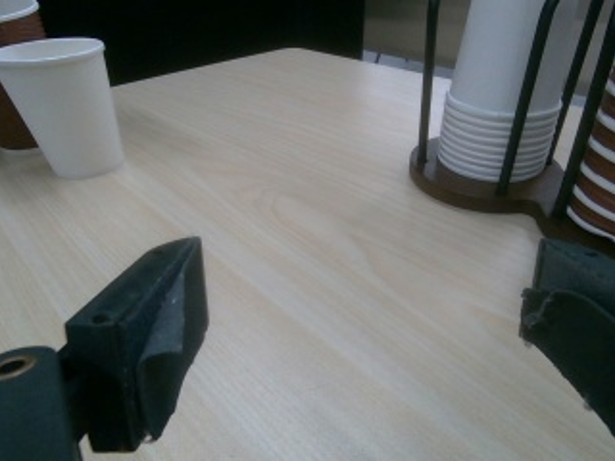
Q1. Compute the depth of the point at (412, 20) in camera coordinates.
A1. 144.5 cm

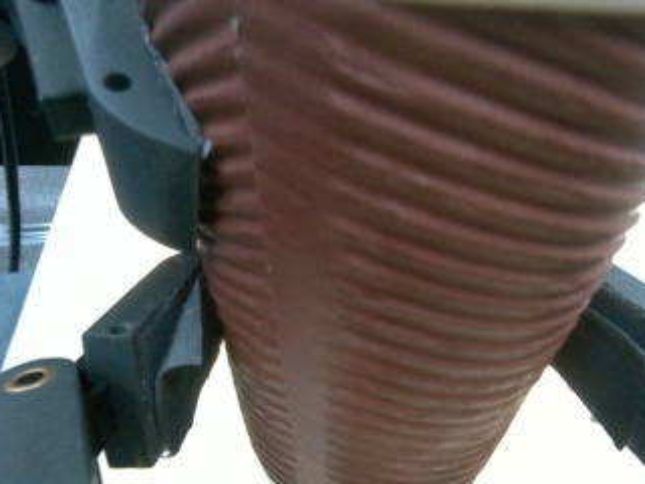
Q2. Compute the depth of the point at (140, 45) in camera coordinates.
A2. 7.6 cm

